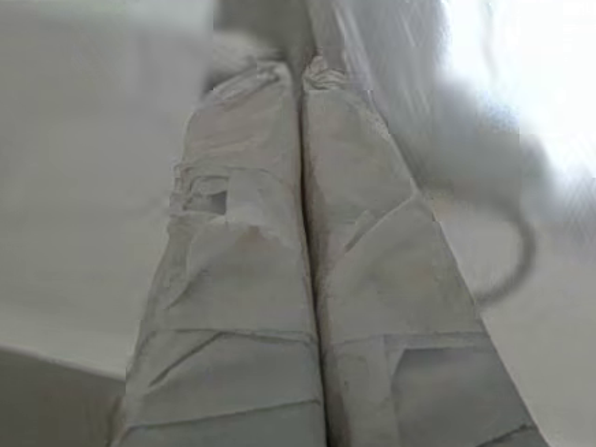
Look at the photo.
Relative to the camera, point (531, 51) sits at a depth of 25 cm.
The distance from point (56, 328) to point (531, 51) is 39 cm.
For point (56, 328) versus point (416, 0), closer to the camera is point (416, 0).
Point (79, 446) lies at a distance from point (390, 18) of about 35 cm.
